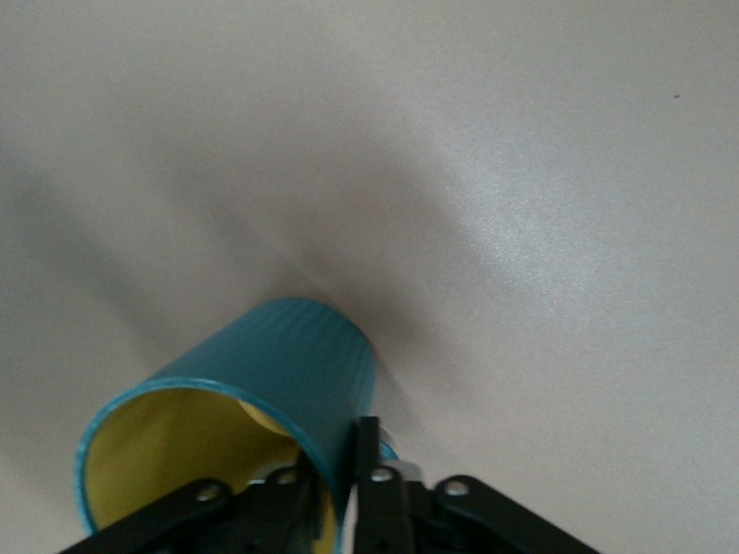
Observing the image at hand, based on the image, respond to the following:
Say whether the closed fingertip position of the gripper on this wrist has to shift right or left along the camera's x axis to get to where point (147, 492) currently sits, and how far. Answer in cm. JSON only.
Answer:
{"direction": "left", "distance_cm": 6.7}

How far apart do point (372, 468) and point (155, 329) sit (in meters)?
0.147

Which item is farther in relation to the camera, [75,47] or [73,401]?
[73,401]

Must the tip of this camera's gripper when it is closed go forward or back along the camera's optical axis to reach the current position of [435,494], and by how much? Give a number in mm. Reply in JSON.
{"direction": "back", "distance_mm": 51}

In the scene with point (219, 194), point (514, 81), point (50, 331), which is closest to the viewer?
point (514, 81)

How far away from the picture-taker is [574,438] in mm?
208

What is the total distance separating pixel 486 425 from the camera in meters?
0.212

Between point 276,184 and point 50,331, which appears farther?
point 50,331

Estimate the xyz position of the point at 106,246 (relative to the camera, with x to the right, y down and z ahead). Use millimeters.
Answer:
(-128, -16, 214)

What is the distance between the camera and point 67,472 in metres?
0.242

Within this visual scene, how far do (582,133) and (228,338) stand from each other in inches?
6.34

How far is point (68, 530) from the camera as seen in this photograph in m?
0.249

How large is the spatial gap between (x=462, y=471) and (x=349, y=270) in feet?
0.371

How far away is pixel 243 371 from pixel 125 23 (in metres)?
0.168

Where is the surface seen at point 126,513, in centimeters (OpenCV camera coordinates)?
(-8.0, 7.6, 14.4)

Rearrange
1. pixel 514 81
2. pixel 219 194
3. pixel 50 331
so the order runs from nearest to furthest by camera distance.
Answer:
pixel 514 81
pixel 219 194
pixel 50 331

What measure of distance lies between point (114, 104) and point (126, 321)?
0.102 m

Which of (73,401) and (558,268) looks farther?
(73,401)

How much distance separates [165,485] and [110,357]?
0.094 meters

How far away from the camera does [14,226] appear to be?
21.7 centimetres

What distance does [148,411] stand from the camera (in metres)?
0.158

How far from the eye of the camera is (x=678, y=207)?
18.5 centimetres

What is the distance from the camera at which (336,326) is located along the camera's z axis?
187mm

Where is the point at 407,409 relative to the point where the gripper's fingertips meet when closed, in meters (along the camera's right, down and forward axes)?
(0.027, 0.003, 0.051)

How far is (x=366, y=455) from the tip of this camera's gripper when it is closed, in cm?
3.5

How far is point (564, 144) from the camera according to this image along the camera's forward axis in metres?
0.185

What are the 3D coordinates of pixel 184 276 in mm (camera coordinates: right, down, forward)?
(-90, -1, 213)
